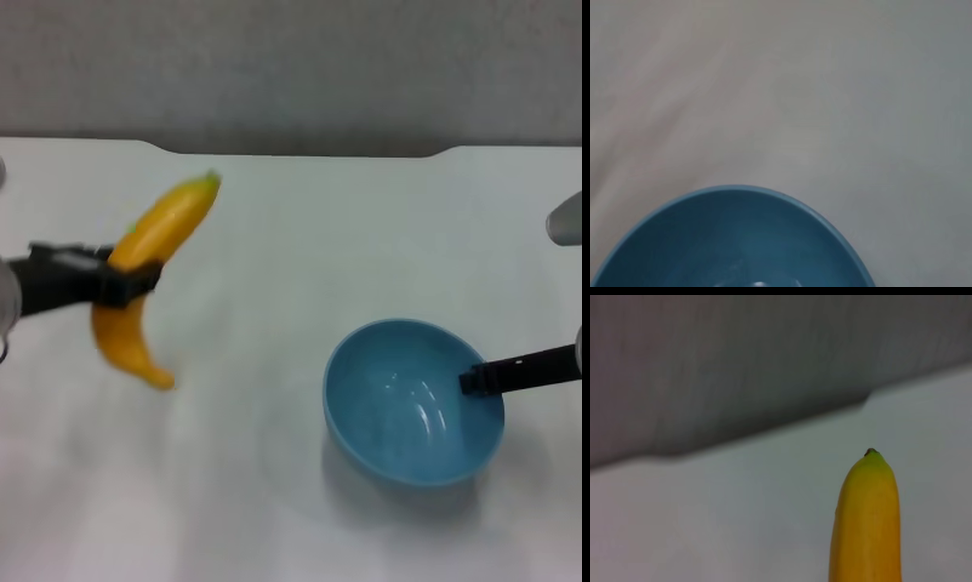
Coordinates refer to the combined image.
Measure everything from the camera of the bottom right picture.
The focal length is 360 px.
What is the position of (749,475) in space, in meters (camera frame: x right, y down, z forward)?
(-0.035, 0.046, 0.470)

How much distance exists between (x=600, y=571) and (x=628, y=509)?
3.08 inches

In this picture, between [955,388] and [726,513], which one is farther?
[955,388]

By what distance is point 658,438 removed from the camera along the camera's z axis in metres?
0.487

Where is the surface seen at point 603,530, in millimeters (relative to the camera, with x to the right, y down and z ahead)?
(-184, 96, 391)

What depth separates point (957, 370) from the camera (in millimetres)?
700

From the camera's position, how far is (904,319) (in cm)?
56.5

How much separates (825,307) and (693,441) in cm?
25.6

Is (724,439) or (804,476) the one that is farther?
(724,439)

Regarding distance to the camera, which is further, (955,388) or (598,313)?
(955,388)

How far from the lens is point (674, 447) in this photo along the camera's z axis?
1.661 ft

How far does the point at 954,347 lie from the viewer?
0.657 meters

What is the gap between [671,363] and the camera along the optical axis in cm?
43.6

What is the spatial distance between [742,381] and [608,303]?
7.16 inches

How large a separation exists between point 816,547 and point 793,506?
0.201 feet

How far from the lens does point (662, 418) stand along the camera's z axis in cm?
47.3

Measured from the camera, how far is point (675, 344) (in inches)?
16.74
